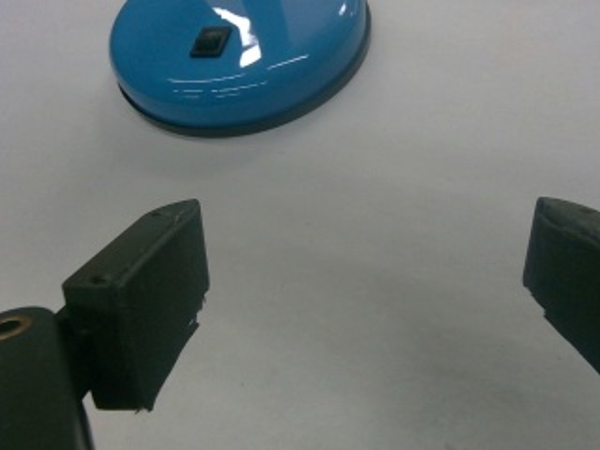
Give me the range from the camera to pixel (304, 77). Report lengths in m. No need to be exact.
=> 0.19
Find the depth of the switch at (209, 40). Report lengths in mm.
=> 200
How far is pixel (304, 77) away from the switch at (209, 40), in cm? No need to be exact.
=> 5
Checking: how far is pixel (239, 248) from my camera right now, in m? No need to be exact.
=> 0.17
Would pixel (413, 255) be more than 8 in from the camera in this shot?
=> no
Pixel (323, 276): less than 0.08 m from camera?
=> no
